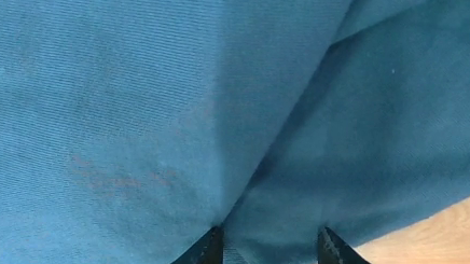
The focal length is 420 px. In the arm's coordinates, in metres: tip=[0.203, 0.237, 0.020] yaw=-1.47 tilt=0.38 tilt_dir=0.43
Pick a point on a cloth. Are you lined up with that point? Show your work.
Cloth: pixel (128, 91)
Where the gripper would land: (271, 242)
Offset right in the image ≈ -0.036 m
Offset up in the image ≈ 0.058 m
Image right, in the arm's axes = (cos(yaw), sin(yaw)) = (cos(-1.47), sin(-1.47)) = (0.101, -0.995)
Image up, in the arm's axes = (-sin(yaw), cos(yaw)) = (0.995, 0.101)
Move = offset right × image right + offset up × image up = -0.036 × (0.101, -0.995) + 0.058 × (0.995, 0.101) = (0.054, 0.042) m
Target = tip + move = (0.203, 0.237) + (0.054, 0.042) = (0.257, 0.279) m
Length of the move = √(0.054² + 0.042²) = 0.068 m
Lined up (within 0.02 m)? 0.068 ≥ 0.02, so no
